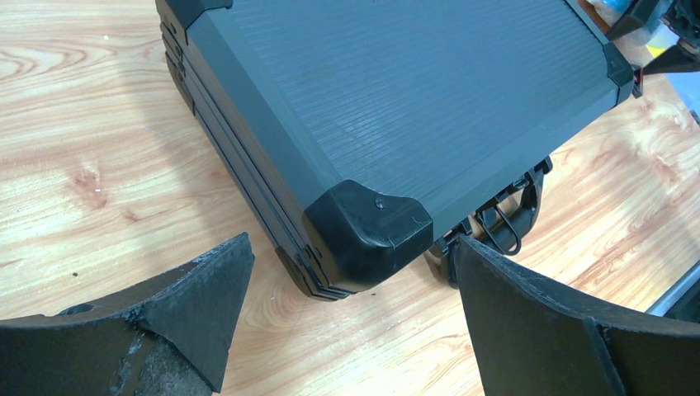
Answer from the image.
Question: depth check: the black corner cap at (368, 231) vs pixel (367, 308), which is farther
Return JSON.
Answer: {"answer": "pixel (367, 308)"}

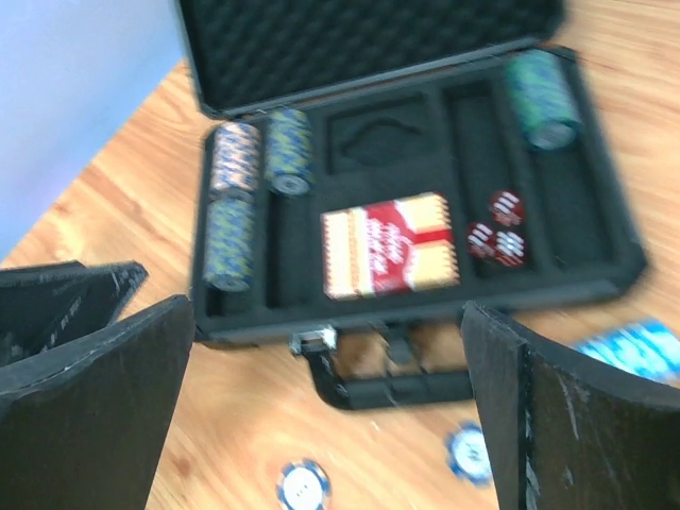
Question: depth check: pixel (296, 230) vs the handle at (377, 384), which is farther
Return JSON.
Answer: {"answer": "pixel (296, 230)"}

